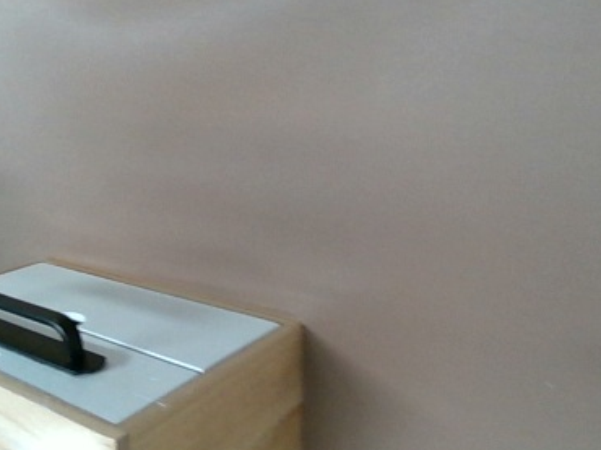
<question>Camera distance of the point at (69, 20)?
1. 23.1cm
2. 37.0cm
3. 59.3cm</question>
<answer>3.</answer>
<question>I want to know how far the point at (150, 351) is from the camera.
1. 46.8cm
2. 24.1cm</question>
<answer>1.</answer>
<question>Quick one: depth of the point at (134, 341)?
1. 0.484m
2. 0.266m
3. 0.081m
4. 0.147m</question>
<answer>1.</answer>
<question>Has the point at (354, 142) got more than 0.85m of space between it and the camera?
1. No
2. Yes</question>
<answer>1.</answer>
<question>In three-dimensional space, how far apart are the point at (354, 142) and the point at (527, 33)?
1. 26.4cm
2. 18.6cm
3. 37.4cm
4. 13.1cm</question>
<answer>4.</answer>
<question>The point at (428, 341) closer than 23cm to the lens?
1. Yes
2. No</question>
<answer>2.</answer>
